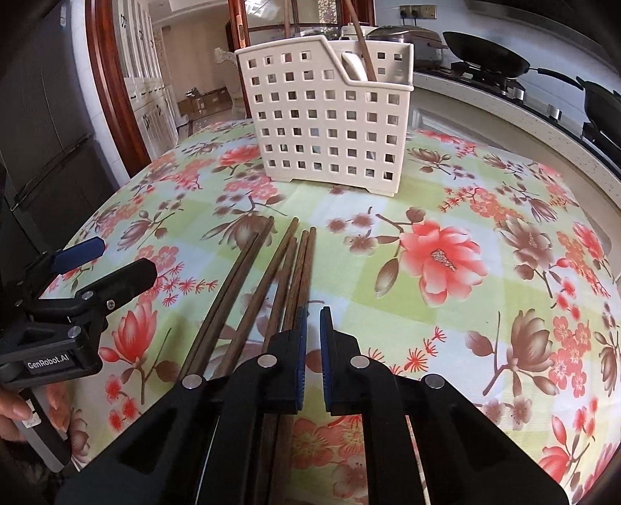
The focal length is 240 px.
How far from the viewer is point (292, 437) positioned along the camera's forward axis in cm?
9.7

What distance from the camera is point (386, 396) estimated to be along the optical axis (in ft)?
0.197

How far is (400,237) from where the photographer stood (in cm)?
18.2

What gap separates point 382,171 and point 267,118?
0.384 ft

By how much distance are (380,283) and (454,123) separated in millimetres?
551

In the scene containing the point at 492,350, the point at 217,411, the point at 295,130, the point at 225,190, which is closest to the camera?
the point at 217,411

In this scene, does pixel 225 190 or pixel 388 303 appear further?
pixel 225 190

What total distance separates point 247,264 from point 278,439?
12.1 centimetres

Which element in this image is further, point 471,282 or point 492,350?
point 471,282

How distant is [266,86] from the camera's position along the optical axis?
0.168 m

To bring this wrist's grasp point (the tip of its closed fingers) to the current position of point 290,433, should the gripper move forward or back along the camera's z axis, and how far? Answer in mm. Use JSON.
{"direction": "back", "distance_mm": 31}

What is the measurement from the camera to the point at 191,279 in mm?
172

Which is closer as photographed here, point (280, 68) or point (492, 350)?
point (492, 350)

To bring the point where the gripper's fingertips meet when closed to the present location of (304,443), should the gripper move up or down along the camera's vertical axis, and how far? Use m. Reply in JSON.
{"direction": "down", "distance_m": 0.058}

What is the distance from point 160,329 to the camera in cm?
14.3

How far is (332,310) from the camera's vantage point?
0.477 ft

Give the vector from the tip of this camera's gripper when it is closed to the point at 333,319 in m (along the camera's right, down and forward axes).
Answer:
(0.012, 0.002, 0.013)

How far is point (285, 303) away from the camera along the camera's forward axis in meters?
0.150

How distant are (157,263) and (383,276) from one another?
19.3 cm

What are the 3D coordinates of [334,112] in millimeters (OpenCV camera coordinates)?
(18, -120, 174)

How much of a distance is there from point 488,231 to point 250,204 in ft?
0.766

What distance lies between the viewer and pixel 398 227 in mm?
190

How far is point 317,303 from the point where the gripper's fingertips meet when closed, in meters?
0.022

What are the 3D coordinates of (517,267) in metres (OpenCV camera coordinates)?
(0.174, 0.009, 0.149)

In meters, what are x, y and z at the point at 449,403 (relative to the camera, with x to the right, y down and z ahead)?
(0.042, 0.045, 0.054)

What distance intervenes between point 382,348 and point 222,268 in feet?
0.420

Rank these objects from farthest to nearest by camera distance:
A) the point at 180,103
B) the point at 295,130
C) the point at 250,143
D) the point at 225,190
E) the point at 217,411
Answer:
the point at 180,103, the point at 250,143, the point at 225,190, the point at 295,130, the point at 217,411
